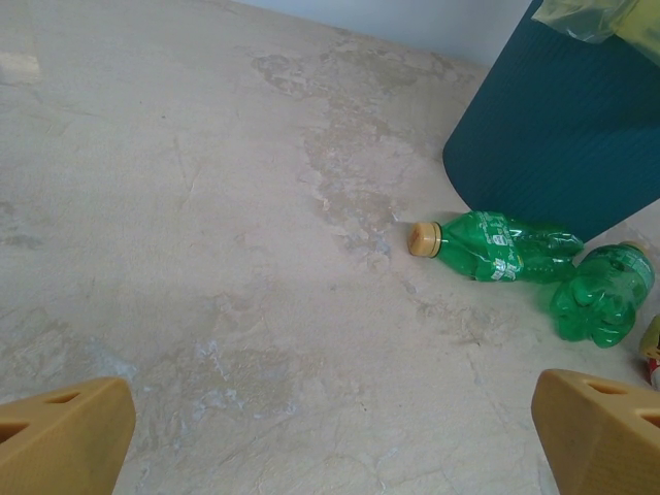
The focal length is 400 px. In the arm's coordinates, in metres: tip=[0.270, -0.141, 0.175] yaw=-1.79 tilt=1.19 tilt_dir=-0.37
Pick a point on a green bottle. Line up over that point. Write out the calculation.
Green bottle: at (489, 246)
Spot straight below the gripper: below the image
Offset right in the image ≈ 0.193 m
Offset up in the image ≈ 0.192 m
Image right, in the arm's axes = (cos(yaw), sin(yaw)) = (cos(-1.79), sin(-1.79)) = (-0.217, -0.976)
Image up, in the arm's axes = (-sin(yaw), cos(yaw)) = (0.976, -0.217)
Move = offset right × image right + offset up × image up = 0.193 × (-0.217, -0.976) + 0.192 × (0.976, -0.217) = (0.146, -0.230) m
Goal = tip + move = (0.270, -0.141) + (0.146, -0.230) = (0.416, -0.371) m
Length of the move = √(0.146² + (-0.230)²) = 0.272 m
Lined up already (within 0.02 m)? 0.272 ≥ 0.02, so no
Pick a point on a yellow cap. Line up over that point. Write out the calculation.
Yellow cap: at (425, 237)
Spot straight below the gripper: below the image
Offset right in the image ≈ 0.137 m
Offset up in the image ≈ 0.194 m
Image right, in the arm's axes = (cos(yaw), sin(yaw)) = (cos(-1.79), sin(-1.79)) = (-0.217, -0.976)
Image up, in the arm's axes = (-sin(yaw), cos(yaw)) = (0.976, -0.217)
Move = offset right × image right + offset up × image up = 0.137 × (-0.217, -0.976) + 0.194 × (0.976, -0.217) = (0.160, -0.176) m
Goal = tip + move = (0.270, -0.141) + (0.160, -0.176) = (0.430, -0.317) m
Length of the move = √(0.160² + (-0.176)²) = 0.238 m
Lined up already (within 0.02 m)? 0.238 ≥ 0.02, so no
